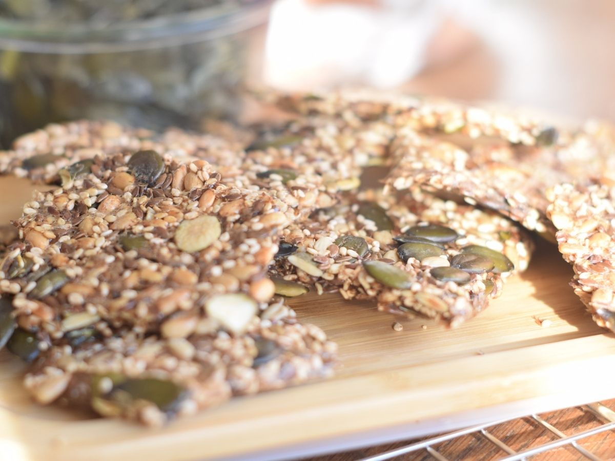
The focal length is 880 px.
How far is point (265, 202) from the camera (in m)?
0.17
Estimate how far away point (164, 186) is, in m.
0.18
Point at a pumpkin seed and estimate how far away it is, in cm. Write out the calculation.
Location: (149, 393)
Edges: (111, 390), (185, 396)
Size in the image = √((185 - 111)² + (396 - 390)²) = 74 px
Actual size ≈ 1.2 cm
Distance from the camera = focal length × actual size / size in the image = 880 × 1.2 / 74 = 14.3 cm
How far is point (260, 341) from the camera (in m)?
0.15
